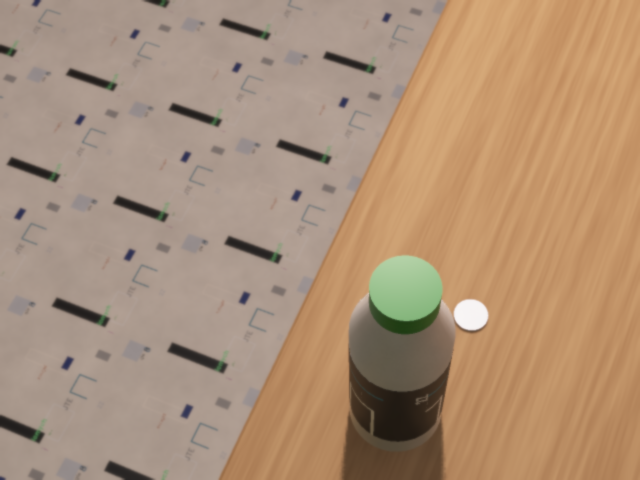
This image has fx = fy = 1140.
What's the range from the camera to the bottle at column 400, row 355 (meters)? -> around 0.480 meters
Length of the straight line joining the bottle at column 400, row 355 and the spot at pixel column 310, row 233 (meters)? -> around 0.957 meters
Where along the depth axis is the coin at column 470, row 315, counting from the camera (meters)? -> around 0.604 meters
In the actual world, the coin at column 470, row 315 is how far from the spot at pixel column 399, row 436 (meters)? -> around 0.087 meters
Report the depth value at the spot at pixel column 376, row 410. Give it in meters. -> around 0.528 meters
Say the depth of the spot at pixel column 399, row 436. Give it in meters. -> around 0.551 meters
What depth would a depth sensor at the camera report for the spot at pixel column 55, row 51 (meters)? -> around 1.589 meters
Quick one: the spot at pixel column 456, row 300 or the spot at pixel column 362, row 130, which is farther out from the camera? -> the spot at pixel column 362, row 130
